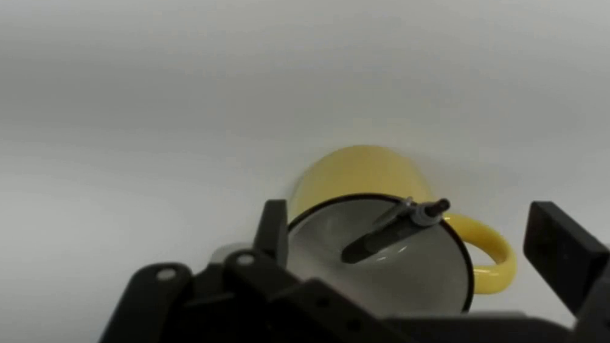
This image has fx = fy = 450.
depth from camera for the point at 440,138 26.4 centimeters from the camera.
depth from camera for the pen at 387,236 20.5 centimeters from the camera.
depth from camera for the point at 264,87 26.1 centimeters from the camera.
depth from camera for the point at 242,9 24.5 centimeters from the camera.
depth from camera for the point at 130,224 30.7 centimeters from the camera.
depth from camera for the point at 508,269 22.1 centimeters from the camera.
